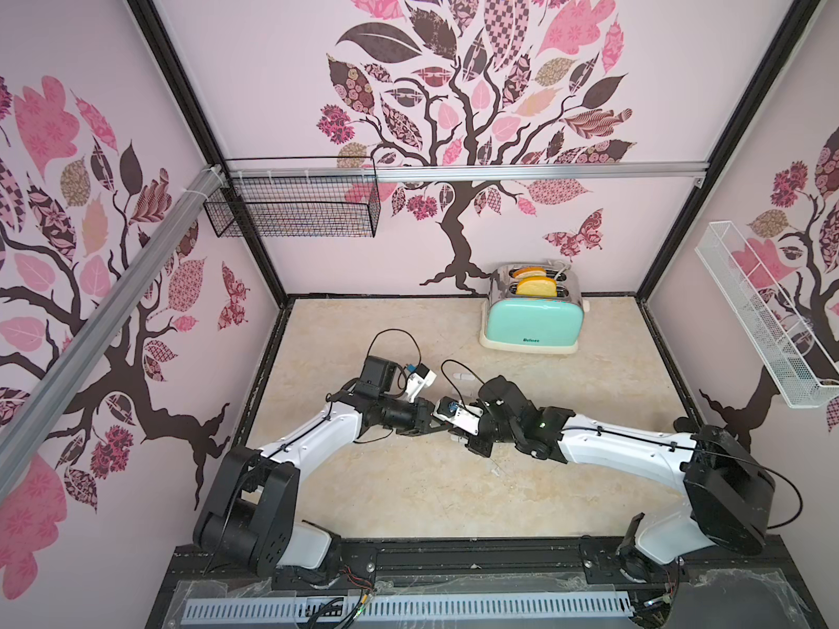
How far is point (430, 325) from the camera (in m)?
1.172
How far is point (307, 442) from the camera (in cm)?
51.6
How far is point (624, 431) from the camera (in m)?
0.536
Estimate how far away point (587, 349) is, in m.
1.099
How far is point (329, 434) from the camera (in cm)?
55.4
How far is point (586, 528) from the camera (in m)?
0.803
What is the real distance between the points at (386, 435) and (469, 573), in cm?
31.5
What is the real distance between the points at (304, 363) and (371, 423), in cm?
48.7
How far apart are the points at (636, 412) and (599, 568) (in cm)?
39.0
